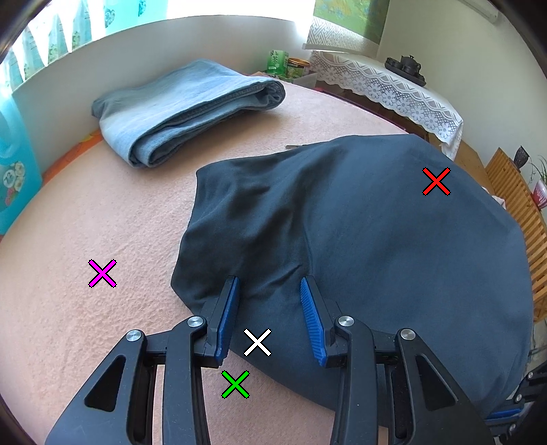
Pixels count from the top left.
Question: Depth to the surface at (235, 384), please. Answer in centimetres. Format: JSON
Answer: {"value_cm": 9.6}

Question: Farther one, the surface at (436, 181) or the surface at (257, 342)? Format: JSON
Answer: {"value": "surface at (436, 181)"}

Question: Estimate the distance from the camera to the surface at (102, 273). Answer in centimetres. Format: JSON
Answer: {"value_cm": 12.5}

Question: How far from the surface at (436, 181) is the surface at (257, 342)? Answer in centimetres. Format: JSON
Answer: {"value_cm": 18.6}

